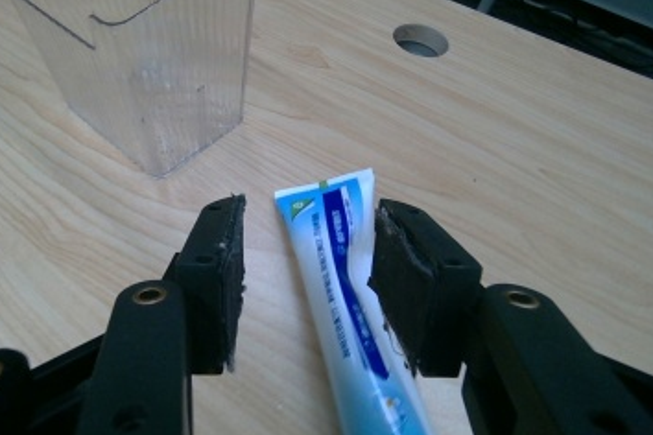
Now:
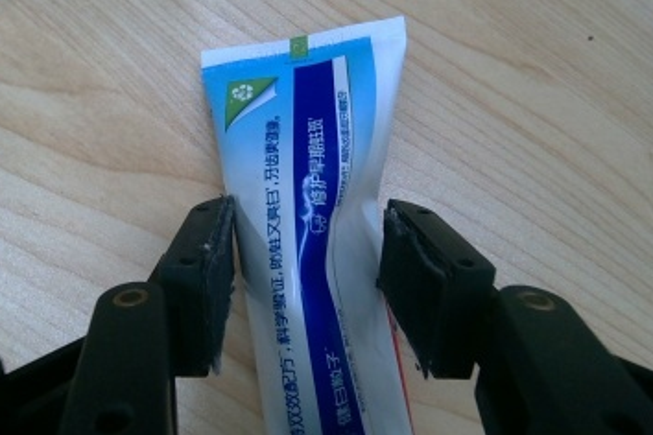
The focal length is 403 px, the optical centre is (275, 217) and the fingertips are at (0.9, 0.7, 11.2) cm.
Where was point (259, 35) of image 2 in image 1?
[302, 184]
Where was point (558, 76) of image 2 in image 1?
[461, 197]
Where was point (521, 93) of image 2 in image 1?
[443, 206]
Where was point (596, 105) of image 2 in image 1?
[486, 211]
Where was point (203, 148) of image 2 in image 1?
[275, 235]
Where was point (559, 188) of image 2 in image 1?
[476, 252]
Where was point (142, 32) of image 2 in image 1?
[243, 185]
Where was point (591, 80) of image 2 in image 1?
[480, 198]
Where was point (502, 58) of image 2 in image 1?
[429, 190]
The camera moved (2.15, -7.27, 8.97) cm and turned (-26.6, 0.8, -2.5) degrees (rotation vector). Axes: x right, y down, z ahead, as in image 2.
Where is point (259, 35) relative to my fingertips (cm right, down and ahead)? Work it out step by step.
Match in image 1: (302, 184)
Lens distortion: small
Corrected for the turn = (302, 184) rotated by (26.6, -0.8, 2.5) degrees = (306, -26)
Shift in y = -26 - 35 = -61 px
Pixels from centre = -26 - 217 = -243 px
Depth = (focal length · move down - pixels from centre · move ahead) / shift = (403 · (-7.27) - (-243) · 8.97) / (-61) = (-2929.81 - (-2179.71)) / (-61) = -750.1 / (-61) = 12.3 cm
Right of the camera = (x - centre x) · depth / focal length = (259 - 275) · 12.3 / 403 = -0.5 cm
Down from the camera = (y - centre y) · depth / focal length = (35 - 217) · 12.3 / 403 = -5.6 cm
From the fingertips = (right, down, depth) - fingertips = (-0.5, -5.6, 12.3) - (0.9, 0.7, 11.2) = (-1.4, -6.3, 1.1) cm
Would the fingertips close on that exact spot? no
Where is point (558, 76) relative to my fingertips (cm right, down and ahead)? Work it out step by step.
Match in image 1: (461, 197)
Lens distortion: small
Corrected for the turn = (461, 197) rotated by (26.6, -0.8, 2.5) degrees = (485, 0)
Shift in y = 0 - 76 = -76 px
Pixels from centre = 0 - 217 = -217 px
Depth = (focal length · move down - pixels from centre · move ahead) / shift = (403 · (-7.27) - (-217) · 8.97) / (-76) = (-2929.81 - (-1946.49)) / (-76) = -983.32 / (-76) = 12.9 cm
Right of the camera = (x - centre x) · depth / focal length = (558 - 275) · 12.9 / 403 = 9.1 cm
Down from the camera = (y - centre y) · depth / focal length = (76 - 217) · 12.9 / 403 = -4.5 cm
From the fingertips = (right, down, depth) - fingertips = (9.1, -4.5, 12.9) - (0.9, 0.7, 11.2) = (8.2, -5.2, 1.7) cm
Would the fingertips close on that exact spot? no
